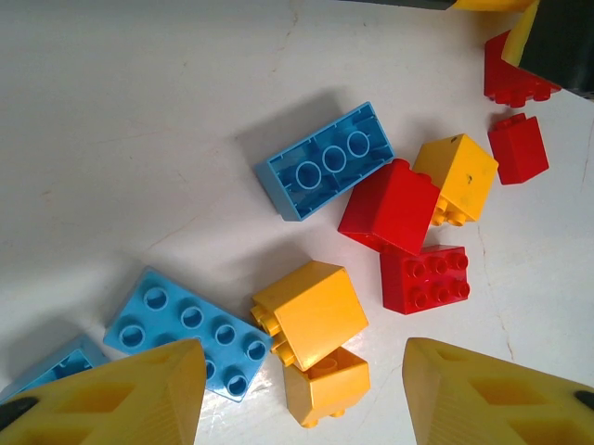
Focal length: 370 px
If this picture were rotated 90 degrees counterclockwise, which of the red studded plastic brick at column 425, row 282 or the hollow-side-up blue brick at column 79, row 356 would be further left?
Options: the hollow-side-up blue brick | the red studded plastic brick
the red studded plastic brick
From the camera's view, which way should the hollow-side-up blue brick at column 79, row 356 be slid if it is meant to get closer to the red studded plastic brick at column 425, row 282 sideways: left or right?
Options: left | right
right
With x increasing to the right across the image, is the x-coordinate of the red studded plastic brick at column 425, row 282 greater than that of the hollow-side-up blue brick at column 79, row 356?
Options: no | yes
yes
